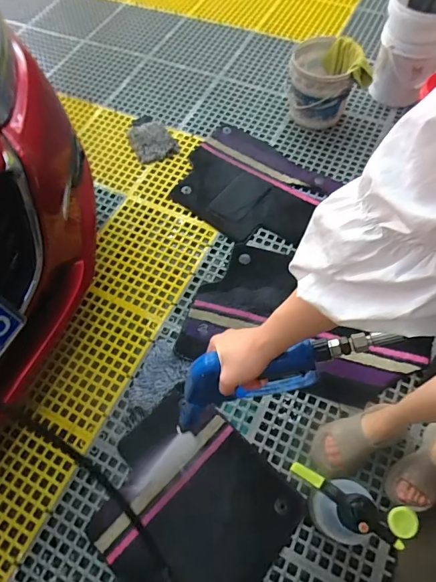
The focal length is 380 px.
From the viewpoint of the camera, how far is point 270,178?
140.9cm

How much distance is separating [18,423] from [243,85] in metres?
1.481

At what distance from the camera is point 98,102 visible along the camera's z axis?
4.955 ft

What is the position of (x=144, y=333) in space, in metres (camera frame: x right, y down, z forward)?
(-0.226, 0.130, 1.176)

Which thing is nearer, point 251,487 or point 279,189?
point 251,487

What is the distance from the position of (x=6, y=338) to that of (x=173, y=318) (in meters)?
0.506

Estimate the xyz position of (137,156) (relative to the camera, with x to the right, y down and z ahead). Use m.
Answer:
(-0.301, -0.503, 1.433)

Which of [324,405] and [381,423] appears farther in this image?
[324,405]

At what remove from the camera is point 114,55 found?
1606 mm

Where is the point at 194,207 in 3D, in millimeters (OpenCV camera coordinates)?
(-82, -298, 1371)

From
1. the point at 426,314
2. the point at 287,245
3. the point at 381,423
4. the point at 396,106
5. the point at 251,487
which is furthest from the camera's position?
the point at 396,106

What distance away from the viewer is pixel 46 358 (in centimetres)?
113.6

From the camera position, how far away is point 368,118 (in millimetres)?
1512

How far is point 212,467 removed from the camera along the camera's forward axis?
0.993 meters

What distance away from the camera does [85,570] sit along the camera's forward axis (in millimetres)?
896

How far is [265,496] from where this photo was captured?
3.183 feet

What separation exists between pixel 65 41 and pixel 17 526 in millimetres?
1728

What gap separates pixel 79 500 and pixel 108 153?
1.147 metres

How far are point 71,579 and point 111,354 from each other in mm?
541

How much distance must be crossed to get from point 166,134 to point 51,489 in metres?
1.234

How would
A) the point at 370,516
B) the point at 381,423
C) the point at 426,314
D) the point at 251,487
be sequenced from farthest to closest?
the point at 251,487 → the point at 381,423 → the point at 370,516 → the point at 426,314

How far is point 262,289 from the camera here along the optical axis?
120.2cm

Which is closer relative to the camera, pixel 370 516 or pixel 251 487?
pixel 370 516
